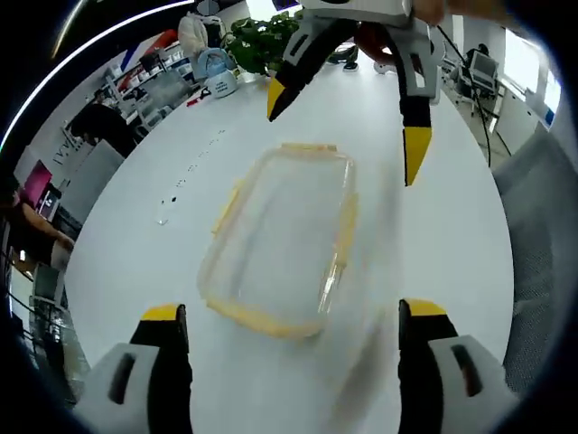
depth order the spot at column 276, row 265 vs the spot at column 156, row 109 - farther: the spot at column 156, row 109
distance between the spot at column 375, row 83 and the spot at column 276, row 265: 0.579 m
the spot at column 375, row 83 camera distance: 0.438 m
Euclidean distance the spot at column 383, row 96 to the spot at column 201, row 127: 0.508 m
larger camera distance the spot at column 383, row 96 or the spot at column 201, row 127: the spot at column 201, row 127
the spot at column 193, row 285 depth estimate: 0.215 m
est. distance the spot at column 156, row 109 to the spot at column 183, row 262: 2.348 m
